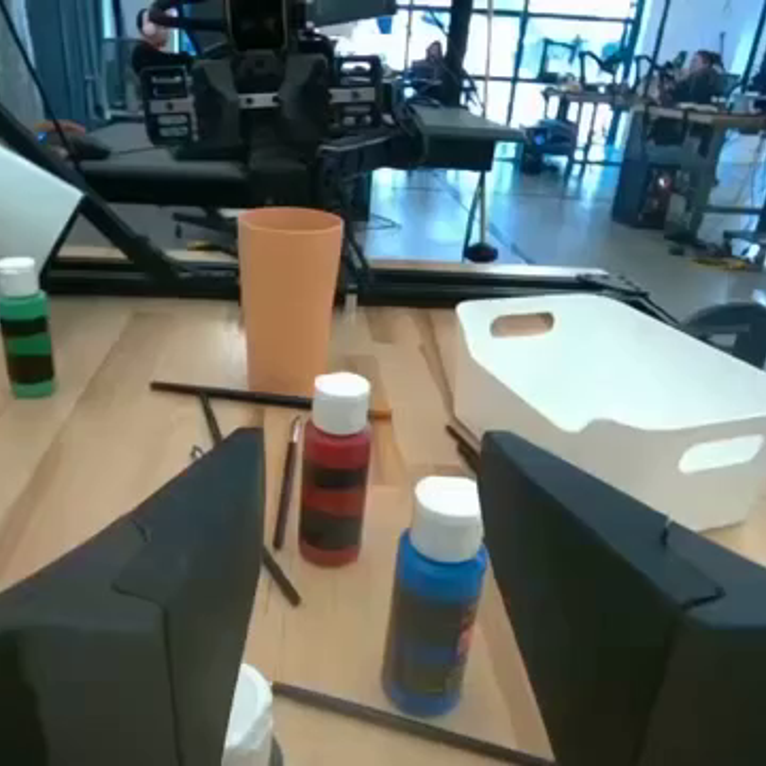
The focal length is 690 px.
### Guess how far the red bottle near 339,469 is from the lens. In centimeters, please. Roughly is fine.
33 centimeters from the camera.

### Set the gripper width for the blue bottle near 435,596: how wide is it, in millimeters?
It's about 33 millimeters across.

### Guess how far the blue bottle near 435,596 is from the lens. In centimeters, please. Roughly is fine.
Depth: 25 centimeters.

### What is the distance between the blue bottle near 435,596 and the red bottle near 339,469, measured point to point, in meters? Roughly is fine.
Roughly 0.10 meters.

